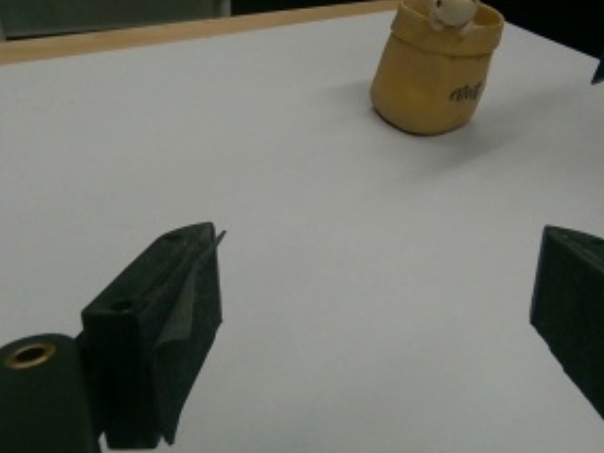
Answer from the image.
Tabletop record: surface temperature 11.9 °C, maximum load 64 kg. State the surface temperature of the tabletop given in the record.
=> 11.9 °C
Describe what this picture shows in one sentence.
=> Two dark gripper fingers are open above a white tabletop, with a small yellowish-brown pot-like container with a folded rim standing near the far edge.
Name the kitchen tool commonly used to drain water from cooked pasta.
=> A colander
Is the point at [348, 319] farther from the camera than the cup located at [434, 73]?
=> No.
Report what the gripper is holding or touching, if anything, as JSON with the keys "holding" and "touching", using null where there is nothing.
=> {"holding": null, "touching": null}
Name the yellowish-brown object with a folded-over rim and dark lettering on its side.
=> A small fabric-like pot or bag
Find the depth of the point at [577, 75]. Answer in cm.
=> 47.2 cm.
